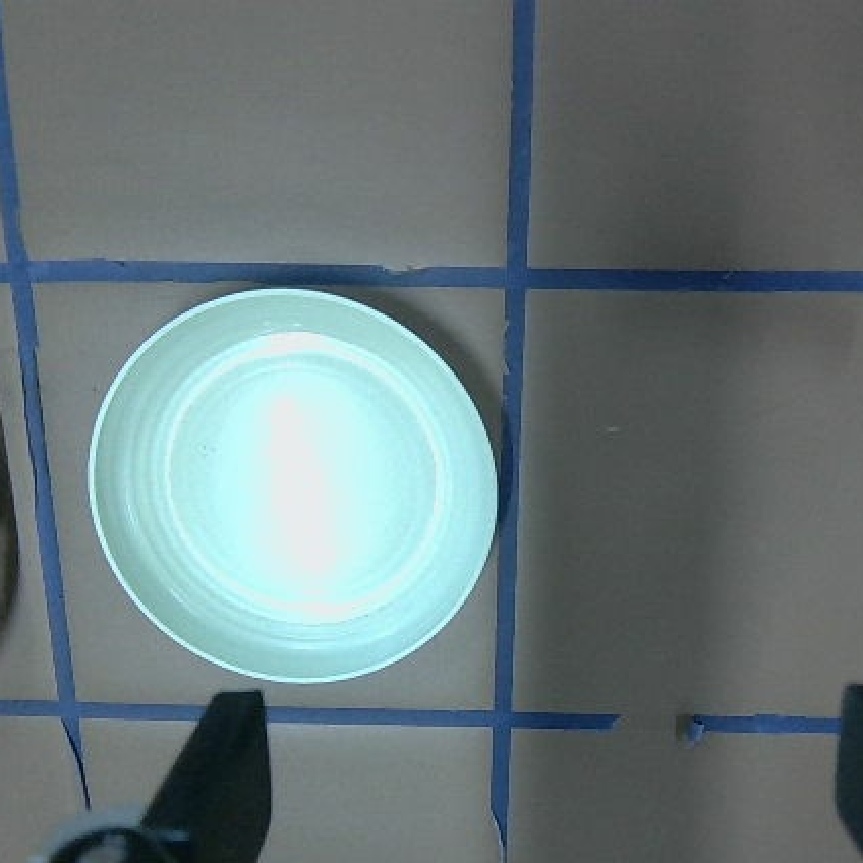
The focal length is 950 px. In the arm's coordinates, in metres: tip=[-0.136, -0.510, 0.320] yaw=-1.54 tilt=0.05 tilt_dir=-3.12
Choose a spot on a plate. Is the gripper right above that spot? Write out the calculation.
Plate: pixel (292, 477)
Spot straight below the gripper: (520, 398)
Gap right in the image: about -0.114 m
Gap up in the image: about -0.037 m
Image right, in the arm's axes = (cos(yaw), sin(yaw)) = (cos(-1.54), sin(-1.54)) = (0.031, -1.000)
Image up, in the arm's axes = (-sin(yaw), cos(yaw)) = (1.000, 0.031)
Move = gap right * image right + gap up * image up = -0.114 * (0.031, -1.000) + (-0.037) * (1.000, 0.031) = (-0.041, 0.113) m
Goal = tip + move = (-0.136, -0.510) + (-0.041, 0.113) = (-0.177, -0.397) m
Length of the move = sqrt((-0.041)^2 + 0.113^2) = 0.120 m
Lined up (within 0.02 m)? 0.120 >= 0.02, so no
